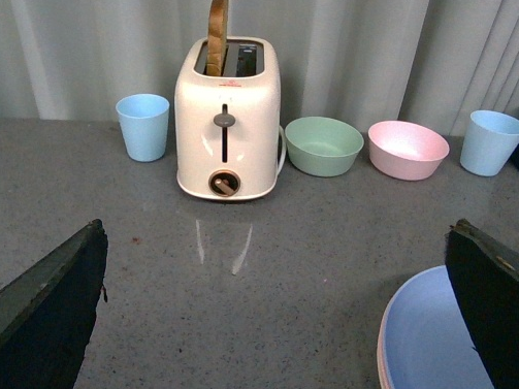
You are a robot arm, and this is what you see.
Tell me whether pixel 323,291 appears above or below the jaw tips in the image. In the image, pixel 323,291 is below the jaw tips.
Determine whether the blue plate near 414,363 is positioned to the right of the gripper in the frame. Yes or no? yes
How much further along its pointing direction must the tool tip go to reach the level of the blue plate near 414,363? Something like 135 mm.
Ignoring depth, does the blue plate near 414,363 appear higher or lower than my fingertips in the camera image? In the camera image, the blue plate near 414,363 appears lower than the fingertips.
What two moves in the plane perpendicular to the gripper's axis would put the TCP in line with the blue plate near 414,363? The gripper should go 144 mm right and 268 mm down.
